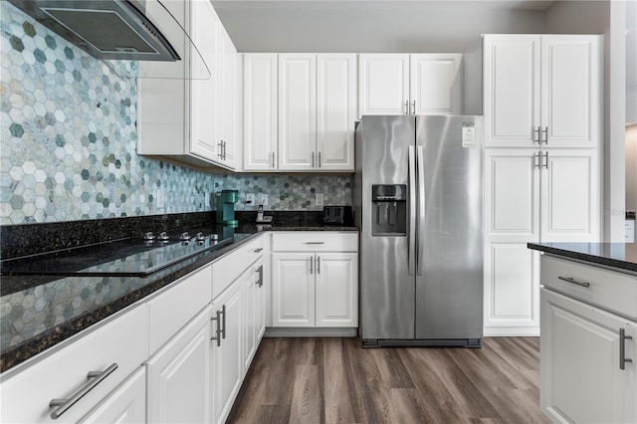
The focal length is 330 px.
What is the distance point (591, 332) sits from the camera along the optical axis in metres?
1.20

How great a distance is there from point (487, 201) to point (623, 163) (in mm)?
1097

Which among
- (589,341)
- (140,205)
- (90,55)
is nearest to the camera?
(589,341)

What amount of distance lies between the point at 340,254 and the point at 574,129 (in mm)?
2169

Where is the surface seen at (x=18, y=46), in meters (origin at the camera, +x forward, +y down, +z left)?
(1.10, -0.55, 1.00)

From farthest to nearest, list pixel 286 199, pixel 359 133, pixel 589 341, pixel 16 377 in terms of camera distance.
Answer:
pixel 286 199 → pixel 359 133 → pixel 589 341 → pixel 16 377

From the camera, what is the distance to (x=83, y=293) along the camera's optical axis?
69 cm

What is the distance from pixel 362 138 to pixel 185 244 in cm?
158

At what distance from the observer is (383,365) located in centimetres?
226

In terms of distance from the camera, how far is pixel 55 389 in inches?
20.1

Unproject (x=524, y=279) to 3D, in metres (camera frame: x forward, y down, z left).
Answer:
(2.72, 0.55, -1.69)

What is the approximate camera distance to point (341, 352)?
2.47 meters

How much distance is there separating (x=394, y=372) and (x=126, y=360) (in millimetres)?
1862

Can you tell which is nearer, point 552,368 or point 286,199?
point 552,368

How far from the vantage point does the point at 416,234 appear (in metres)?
2.50

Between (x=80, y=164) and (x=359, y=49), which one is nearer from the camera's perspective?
(x=80, y=164)

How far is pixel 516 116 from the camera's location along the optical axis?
271 centimetres

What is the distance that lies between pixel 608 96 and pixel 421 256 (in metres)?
2.02

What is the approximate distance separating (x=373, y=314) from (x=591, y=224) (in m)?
1.94

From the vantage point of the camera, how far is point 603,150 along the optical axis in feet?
8.87

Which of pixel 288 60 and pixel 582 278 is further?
pixel 288 60

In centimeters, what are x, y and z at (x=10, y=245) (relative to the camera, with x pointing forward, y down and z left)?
(107, 11, 99)

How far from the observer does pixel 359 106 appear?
2949mm
